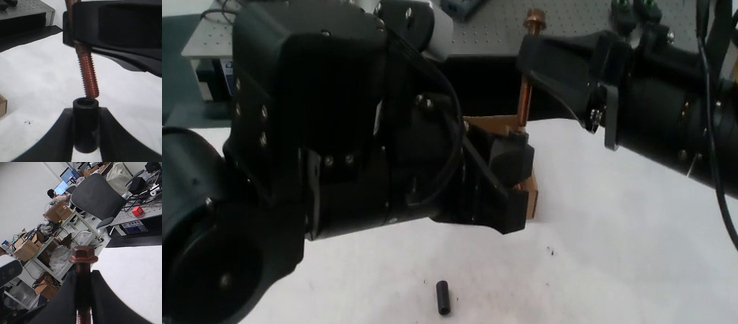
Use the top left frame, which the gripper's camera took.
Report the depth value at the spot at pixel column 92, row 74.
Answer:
Roughly 4.5 inches.
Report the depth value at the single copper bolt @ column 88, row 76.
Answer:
Roughly 4.4 inches.
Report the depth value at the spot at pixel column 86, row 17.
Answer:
Roughly 3.9 inches.
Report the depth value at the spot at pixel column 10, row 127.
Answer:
Roughly 14.7 inches.
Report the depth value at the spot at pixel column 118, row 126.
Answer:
Roughly 3.5 inches.
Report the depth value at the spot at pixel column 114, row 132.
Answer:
Roughly 3.3 inches.
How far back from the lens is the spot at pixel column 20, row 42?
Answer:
About 23.7 inches from the camera.
